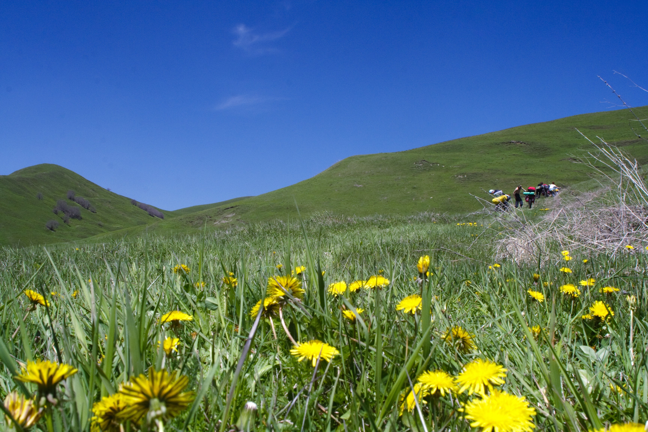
the yellow dandelion flower at pixel <155, 396> z distance from camera: 24.7 cm
pixel <364, 352> camera distance: 27.9 cm
the yellow dandelion flower at pixel <155, 396> to pixel <364, 352> straight line: 13.2 cm
